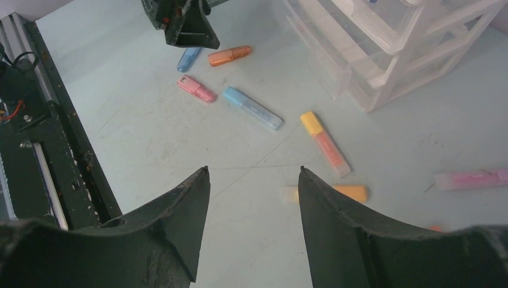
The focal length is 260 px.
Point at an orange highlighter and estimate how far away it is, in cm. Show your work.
Pixel: (316, 131)
Edges: (304, 113), (346, 174)
Size in pixels = √((346 − 304)² + (174 − 113)²) = 74 px
True size ≈ 11.5 cm
Depth = focal length × true size ÷ size in pixels = 260 × 11.5 ÷ 74 = 40.4 cm
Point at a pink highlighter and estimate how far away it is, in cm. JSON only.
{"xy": [187, 83], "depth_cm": 48.1}
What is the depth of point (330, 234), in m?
0.09
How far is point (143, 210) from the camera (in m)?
0.09
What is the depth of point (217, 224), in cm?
37.8
